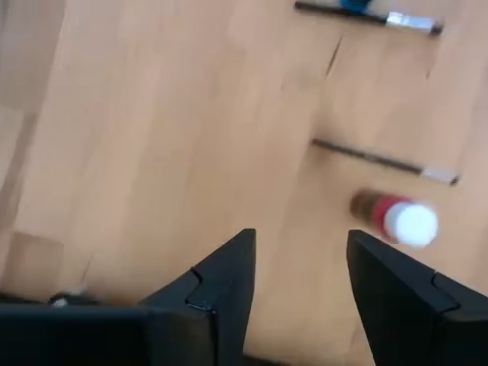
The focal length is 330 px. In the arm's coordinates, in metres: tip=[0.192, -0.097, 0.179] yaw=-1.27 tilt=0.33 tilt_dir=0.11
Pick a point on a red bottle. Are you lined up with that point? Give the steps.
Red bottle: pixel (395, 216)
Where the gripper would land: (268, 201)
Gap right in the image ≈ 0.078 m
Gap up in the image ≈ -0.003 m
Image right, in the arm's axes = (cos(yaw), sin(yaw)) = (cos(-1.27), sin(-1.27)) = (0.296, -0.955)
Image up, in the arm's axes = (-sin(yaw), cos(yaw)) = (0.955, 0.296)
Move = gap right * image right + gap up * image up = 0.078 * (0.296, -0.955) + (-0.003) * (0.955, 0.296) = (0.020, -0.075) m
Goal = tip + move = (0.192, -0.097) + (0.020, -0.075) = (0.212, -0.172) m
Length of the move = sqrt(0.020^2 + (-0.075)^2) = 0.078 m
Lined up (within 0.02 m)? 0.078 >= 0.02, so no
